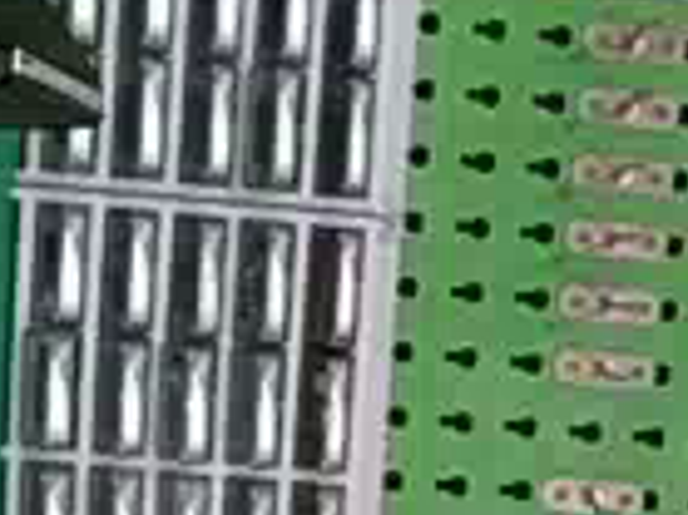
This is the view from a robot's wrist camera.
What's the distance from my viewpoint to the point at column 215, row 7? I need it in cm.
70.2 centimetres
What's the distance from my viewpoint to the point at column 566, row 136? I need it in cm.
81.3 centimetres
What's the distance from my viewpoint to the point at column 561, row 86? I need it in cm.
81.4 centimetres
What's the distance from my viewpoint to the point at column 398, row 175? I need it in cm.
77.1 centimetres
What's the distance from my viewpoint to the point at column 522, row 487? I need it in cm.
82.7 centimetres
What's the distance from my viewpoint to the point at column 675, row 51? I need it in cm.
80.2 centimetres
